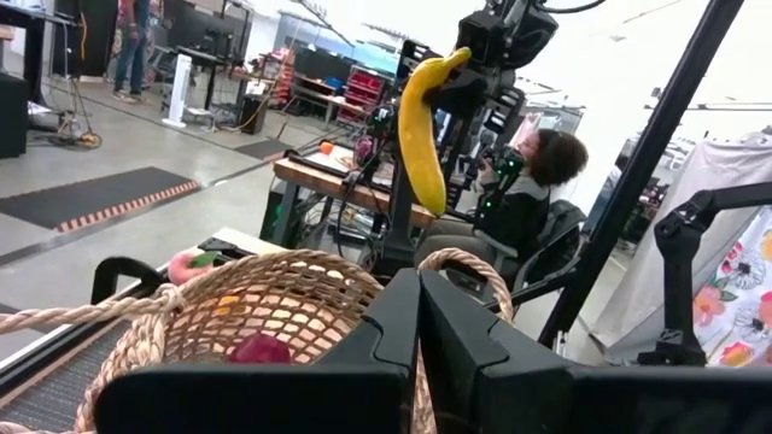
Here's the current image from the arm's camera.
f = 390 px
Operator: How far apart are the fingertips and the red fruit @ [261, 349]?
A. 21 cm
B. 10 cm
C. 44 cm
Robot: C.
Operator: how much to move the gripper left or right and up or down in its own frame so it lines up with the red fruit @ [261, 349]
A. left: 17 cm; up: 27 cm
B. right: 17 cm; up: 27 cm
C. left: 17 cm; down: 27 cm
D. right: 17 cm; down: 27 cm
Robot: C.
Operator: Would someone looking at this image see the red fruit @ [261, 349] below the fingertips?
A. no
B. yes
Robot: B.
